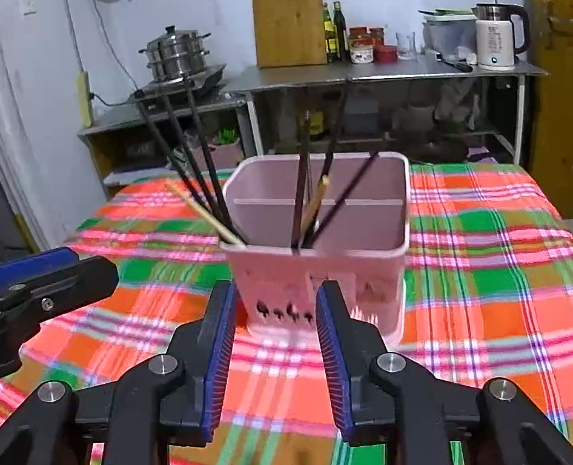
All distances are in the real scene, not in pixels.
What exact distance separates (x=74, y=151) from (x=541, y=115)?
6.190 feet

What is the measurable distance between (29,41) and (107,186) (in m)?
0.73

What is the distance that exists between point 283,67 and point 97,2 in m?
0.96

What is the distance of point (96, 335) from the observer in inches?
14.04

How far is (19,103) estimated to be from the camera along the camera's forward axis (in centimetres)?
101.8

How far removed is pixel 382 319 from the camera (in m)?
0.30

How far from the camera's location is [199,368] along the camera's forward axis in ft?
0.27

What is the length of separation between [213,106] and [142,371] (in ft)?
4.12

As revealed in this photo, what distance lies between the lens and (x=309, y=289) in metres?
0.29

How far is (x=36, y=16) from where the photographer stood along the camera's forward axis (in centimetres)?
99.7

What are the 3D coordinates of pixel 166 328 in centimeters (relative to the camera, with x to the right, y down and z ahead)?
(-12.0, 9.9, 35.8)

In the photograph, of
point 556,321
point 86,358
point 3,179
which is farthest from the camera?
point 3,179

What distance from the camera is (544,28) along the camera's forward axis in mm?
981

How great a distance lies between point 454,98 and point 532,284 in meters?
1.29

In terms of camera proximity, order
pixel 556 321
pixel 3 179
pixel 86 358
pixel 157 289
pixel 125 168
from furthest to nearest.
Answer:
pixel 125 168
pixel 3 179
pixel 157 289
pixel 86 358
pixel 556 321

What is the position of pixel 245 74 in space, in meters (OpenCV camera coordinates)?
(-0.176, -0.676, 1.490)

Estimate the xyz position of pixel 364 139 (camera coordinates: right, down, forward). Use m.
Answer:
(0.337, -0.395, 1.547)

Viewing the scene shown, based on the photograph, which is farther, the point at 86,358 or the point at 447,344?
the point at 86,358

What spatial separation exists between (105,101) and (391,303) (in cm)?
162.6

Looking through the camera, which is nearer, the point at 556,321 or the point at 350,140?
the point at 556,321

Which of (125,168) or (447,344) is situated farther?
(125,168)

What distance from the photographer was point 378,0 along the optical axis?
4.404 ft

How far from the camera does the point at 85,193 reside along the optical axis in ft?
4.66
